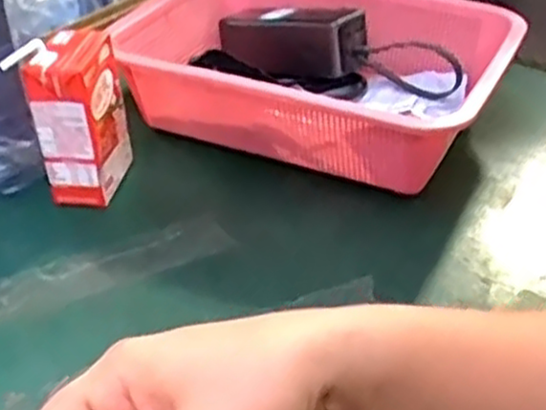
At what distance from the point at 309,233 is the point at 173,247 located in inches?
3.64

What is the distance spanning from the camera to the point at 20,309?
1.537 feet

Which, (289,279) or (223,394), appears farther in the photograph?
(289,279)

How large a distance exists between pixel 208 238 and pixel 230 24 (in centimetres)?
23.4

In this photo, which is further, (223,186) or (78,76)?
(223,186)

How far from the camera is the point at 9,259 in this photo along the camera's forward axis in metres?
0.51

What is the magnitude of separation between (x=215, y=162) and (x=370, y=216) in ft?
0.44

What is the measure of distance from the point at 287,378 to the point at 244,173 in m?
0.32

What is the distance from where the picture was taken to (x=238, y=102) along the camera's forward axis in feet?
1.83

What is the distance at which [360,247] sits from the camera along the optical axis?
0.50 m

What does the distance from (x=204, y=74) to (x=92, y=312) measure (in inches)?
7.49

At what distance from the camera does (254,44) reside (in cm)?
66.4

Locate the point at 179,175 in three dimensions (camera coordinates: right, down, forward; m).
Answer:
(-0.072, -0.023, 0.584)

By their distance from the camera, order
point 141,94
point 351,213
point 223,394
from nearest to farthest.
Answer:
point 223,394 → point 351,213 → point 141,94

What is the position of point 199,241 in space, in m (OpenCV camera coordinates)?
(-0.050, 0.025, 0.517)

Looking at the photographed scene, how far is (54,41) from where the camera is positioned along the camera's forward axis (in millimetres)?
524

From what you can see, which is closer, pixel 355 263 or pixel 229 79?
pixel 355 263

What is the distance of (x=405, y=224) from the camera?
527 millimetres

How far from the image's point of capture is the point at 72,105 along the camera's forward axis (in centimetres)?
50.4

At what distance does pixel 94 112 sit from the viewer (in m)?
0.53

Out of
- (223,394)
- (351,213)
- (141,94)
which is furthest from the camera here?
(141,94)

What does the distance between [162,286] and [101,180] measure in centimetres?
10.9

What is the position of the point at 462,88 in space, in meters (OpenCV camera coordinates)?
(0.156, -0.096, 0.621)
